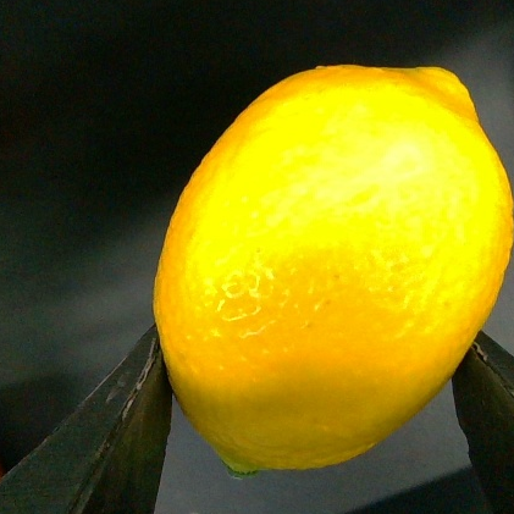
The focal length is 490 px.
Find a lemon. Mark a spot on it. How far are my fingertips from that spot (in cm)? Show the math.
Where the fingertips would meet: at (307, 341), depth ~ 10.0 cm
Lemon: at (335, 257), depth ~ 7.0 cm
Ahead = object depth - fingertip depth = 7.0 - 10.0 = -3.0 cm
Right of the fingertips ~ 0.2 cm
Down from the fingertips ~ -1.9 cm
Total distance = sqrt(ahead**2 + right**2 + down**2) = sqrt((-3.0)**2 + 0.2**2 + (-1.9)**2) = 3.6 cm
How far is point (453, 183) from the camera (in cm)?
7.1
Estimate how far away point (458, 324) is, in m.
0.076
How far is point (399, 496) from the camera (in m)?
0.225
